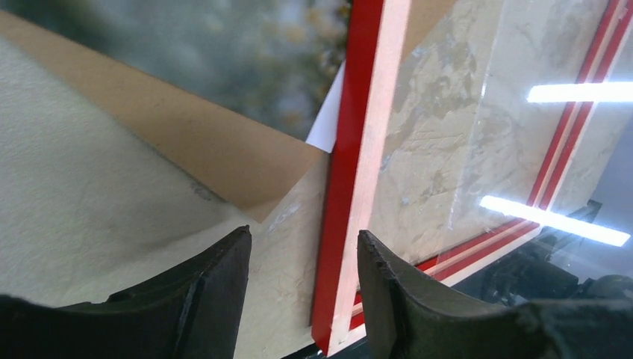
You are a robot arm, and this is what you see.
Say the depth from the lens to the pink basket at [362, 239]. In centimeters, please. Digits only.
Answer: Not in the image
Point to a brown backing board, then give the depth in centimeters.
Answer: [186, 141], 12.9 cm
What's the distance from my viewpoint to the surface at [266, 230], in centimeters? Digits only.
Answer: 17.4
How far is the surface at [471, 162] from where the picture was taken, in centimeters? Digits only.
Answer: 27.2
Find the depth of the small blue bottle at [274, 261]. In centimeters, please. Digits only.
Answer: No small blue bottle in view
